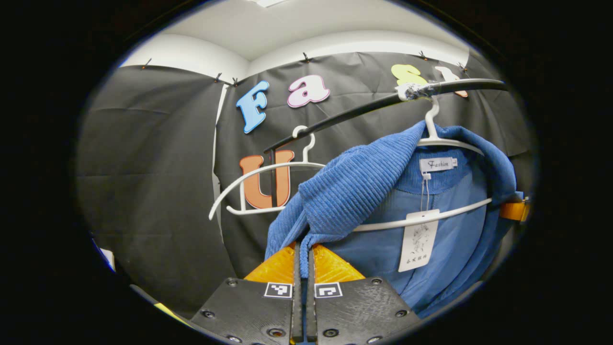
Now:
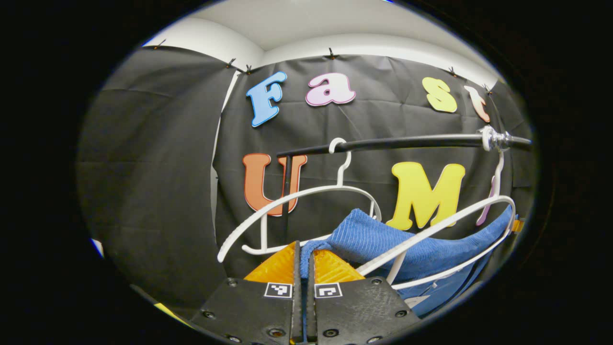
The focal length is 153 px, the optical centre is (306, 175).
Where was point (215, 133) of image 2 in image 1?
[213, 143]
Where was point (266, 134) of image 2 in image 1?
[258, 138]
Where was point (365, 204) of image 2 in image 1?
hidden
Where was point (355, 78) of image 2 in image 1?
[329, 76]
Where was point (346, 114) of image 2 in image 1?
[324, 110]
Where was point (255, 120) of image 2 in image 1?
[247, 127]
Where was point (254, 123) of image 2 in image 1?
[245, 130]
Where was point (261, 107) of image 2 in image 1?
[250, 114]
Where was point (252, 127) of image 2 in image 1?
[245, 134]
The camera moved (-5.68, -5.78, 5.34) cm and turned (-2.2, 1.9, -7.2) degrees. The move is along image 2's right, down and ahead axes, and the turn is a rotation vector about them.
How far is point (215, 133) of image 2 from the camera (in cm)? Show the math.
In image 1: (213, 143)
Lens distortion: too large to triangulate
Depth ~ 61.1 cm
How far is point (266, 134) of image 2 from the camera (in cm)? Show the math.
In image 1: (258, 138)
Lens distortion: too large to triangulate
Depth ~ 60.4 cm
